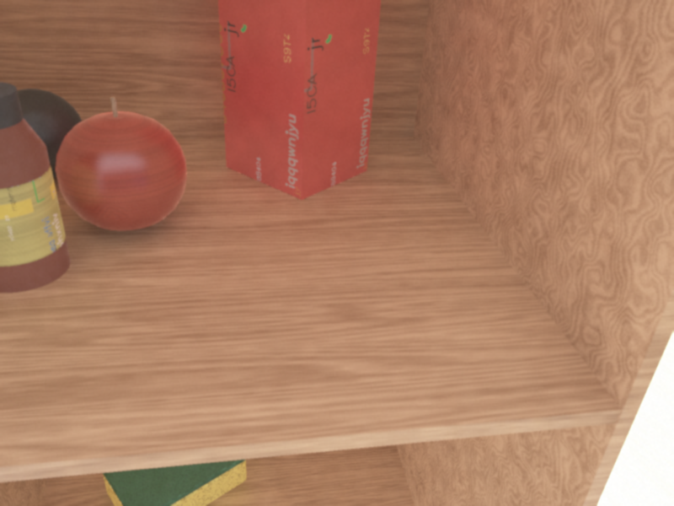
Need depth of pixel (436, 112) from the camera. [cm] Format: JSON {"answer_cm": 43.3}
Camera distance of pixel (103, 173), in cm? Format: JSON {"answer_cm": 29.5}
How long would a straight line from pixel (431, 90) to pixel (436, 112) be, in cm? Format: JSON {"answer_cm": 2.1}
I'm checking: pixel (143, 471) further than 21 centimeters from the camera? Format: JSON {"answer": true}
ok so pixel (431, 90) and pixel (366, 481), which one is further away from the camera in this shot
Format: JSON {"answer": "pixel (366, 481)"}
Give me the range from the camera to pixel (43, 501). [cm] Format: JSON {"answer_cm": 51.7}
What's the depth to pixel (606, 197), in cm? Format: JSON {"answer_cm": 23.8}
